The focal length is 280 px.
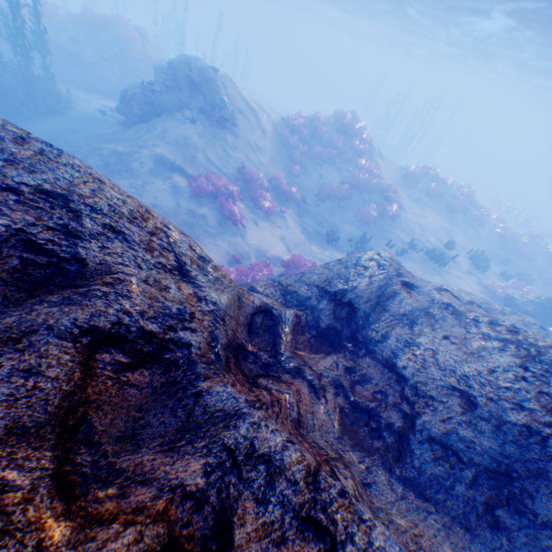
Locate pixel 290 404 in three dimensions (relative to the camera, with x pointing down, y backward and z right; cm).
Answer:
(145, -313, 16)

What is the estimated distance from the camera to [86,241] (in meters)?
2.32

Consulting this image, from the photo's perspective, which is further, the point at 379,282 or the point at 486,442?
the point at 379,282

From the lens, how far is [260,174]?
49.7ft

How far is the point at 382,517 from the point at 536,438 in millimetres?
2331

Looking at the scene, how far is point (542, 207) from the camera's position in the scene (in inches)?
1828

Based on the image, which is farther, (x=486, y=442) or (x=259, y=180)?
(x=259, y=180)

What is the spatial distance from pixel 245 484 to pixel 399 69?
10526 centimetres

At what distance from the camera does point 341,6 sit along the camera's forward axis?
3422 cm

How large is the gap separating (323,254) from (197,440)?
13.3m

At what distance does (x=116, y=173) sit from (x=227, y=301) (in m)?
12.1

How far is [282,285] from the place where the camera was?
5816 millimetres

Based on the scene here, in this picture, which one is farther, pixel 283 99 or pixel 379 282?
pixel 283 99

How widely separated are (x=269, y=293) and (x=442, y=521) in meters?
3.94

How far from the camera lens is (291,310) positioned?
4801mm

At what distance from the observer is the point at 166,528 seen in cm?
162

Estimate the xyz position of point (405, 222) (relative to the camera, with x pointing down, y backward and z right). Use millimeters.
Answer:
(-3482, -17828, 8385)

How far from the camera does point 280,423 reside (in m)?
2.80

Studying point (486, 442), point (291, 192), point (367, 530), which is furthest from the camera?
point (291, 192)

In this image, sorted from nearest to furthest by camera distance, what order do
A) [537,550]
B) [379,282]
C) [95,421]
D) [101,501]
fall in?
[101,501], [95,421], [537,550], [379,282]

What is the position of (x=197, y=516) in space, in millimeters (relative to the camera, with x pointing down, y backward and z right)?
(1551, -1782, -504)

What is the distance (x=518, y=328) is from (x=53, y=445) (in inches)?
294

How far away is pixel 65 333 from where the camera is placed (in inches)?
75.9
